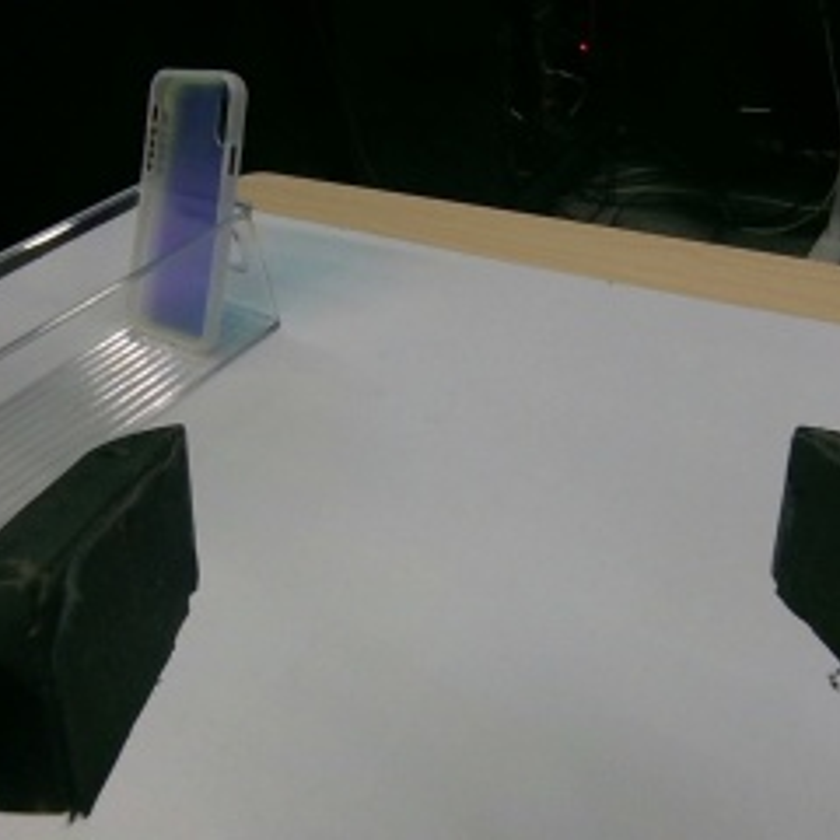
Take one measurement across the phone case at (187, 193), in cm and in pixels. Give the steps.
True span ≈ 14.6 cm
Opposite edges: (172, 342), (201, 70)
Span in the image = √((201 - 172)² + (342 - 70)²) = 274 px
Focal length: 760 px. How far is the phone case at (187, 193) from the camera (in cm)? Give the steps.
Distance = focal length · true span / span in the image = 760 · 14.6 / 274 = 40.5 cm
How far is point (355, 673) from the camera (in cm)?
25.7
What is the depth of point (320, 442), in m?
0.352
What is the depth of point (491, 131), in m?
1.626
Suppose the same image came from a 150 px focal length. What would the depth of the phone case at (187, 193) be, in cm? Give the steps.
Distance = focal length · true span / span in the image = 150 · 14.6 / 274 = 8.0 cm
